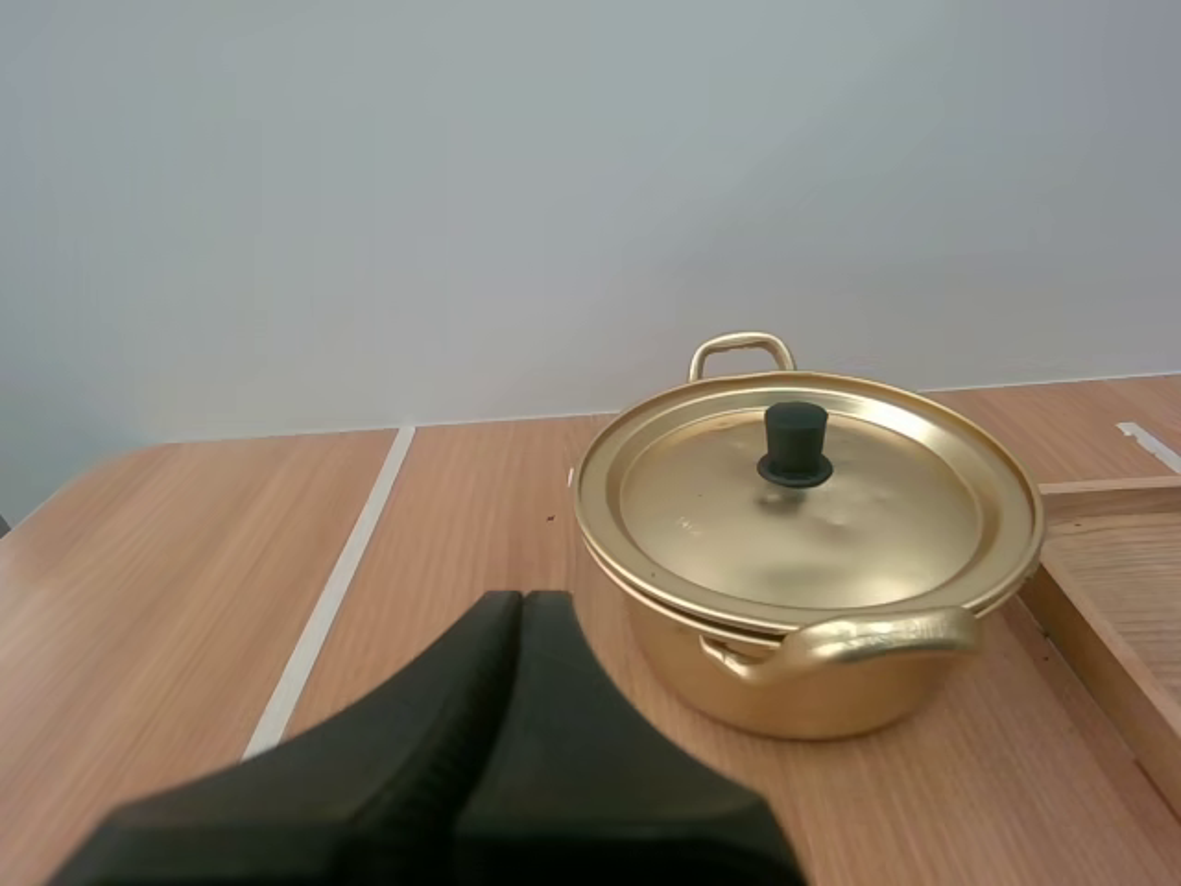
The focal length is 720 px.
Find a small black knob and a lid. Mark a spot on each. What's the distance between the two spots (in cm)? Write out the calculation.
Small black knob: pixel (794, 462), depth ≈ 26.3 cm
Lid: pixel (772, 502), depth ≈ 25.6 cm
Gap across the image ≈ 1.7 cm
Depth gap = 26.3 − 25.6 = 0.7 cm
Straight-line distance = √(gap across the image² + depth gap²) = √(1.7² + 0.7²) = 1.8 cm
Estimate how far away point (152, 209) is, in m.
0.414
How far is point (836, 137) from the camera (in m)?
0.393
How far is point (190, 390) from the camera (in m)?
0.480
